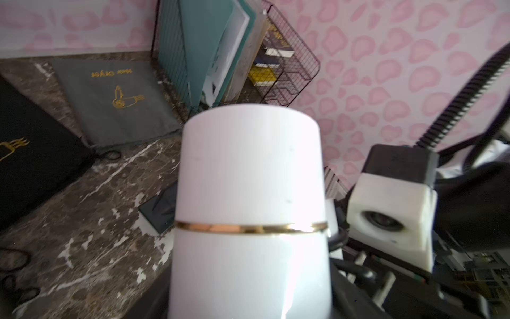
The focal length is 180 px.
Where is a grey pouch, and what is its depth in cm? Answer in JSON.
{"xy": [115, 97], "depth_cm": 43.5}
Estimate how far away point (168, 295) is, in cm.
7.3
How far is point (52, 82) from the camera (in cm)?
38.5
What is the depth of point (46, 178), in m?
0.305
